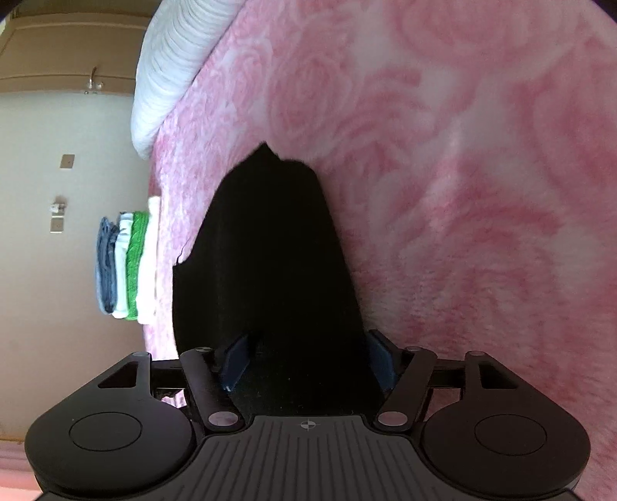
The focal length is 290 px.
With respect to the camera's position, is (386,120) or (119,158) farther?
(119,158)

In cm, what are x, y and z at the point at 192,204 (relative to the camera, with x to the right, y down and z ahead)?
(-20.4, -10.9, 46.6)

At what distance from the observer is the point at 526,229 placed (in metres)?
0.103

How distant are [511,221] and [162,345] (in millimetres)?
738

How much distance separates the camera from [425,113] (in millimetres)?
139

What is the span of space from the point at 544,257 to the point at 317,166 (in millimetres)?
168

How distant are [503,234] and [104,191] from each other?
181.4 centimetres

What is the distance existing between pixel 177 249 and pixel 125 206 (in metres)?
1.222

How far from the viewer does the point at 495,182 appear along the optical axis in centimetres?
11.3

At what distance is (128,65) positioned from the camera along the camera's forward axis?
4.054 ft

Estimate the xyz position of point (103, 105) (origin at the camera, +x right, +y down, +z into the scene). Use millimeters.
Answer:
(-1293, -1018, 1253)

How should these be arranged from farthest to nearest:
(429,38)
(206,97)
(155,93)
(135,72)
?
(135,72) → (155,93) → (206,97) → (429,38)

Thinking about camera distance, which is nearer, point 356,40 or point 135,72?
point 356,40

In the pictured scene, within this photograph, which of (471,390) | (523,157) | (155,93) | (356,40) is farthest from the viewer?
(155,93)

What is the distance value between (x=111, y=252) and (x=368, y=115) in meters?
0.669

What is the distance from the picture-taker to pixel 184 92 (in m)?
0.562

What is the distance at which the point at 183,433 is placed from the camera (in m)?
0.050

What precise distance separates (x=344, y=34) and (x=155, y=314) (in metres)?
0.725

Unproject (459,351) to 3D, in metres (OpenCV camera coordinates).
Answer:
(0.077, 0.043, 0.128)

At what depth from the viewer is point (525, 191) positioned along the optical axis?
101 millimetres

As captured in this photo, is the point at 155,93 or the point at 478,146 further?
the point at 155,93

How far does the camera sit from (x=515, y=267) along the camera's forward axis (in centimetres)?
10.7

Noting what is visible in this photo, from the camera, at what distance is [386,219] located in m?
0.165
